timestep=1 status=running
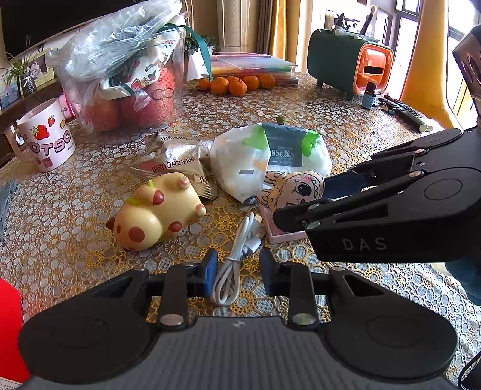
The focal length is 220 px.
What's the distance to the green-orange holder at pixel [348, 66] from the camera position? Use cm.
35.2

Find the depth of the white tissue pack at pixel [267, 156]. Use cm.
19.2

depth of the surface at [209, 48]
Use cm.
133.8

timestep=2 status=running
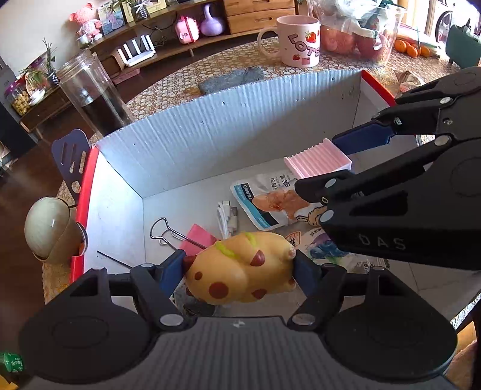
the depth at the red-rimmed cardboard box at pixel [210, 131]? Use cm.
20.8

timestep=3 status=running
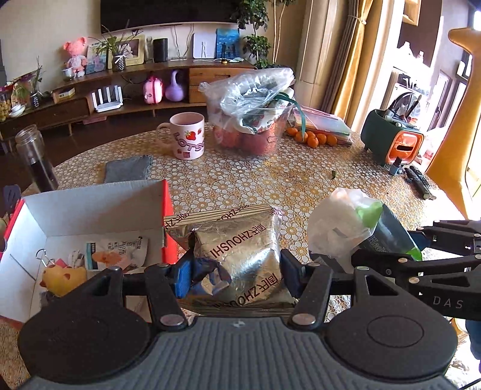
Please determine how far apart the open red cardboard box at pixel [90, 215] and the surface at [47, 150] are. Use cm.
177.2

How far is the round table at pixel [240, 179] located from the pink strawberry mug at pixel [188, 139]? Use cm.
15.0

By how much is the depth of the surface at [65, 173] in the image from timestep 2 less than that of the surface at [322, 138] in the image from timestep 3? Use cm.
43.1

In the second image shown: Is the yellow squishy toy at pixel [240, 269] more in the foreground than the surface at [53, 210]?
yep

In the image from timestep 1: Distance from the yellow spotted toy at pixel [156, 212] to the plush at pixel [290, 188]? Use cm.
10.2

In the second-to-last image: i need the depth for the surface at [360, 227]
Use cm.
7.0

